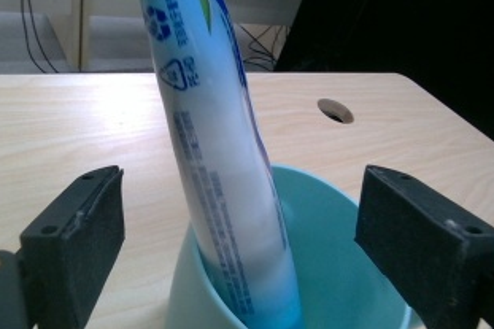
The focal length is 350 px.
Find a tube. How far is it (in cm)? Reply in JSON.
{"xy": [219, 150], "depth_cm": 8.9}
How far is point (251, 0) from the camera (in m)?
1.67
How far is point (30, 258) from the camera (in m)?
0.07
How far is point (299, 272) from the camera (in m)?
0.19
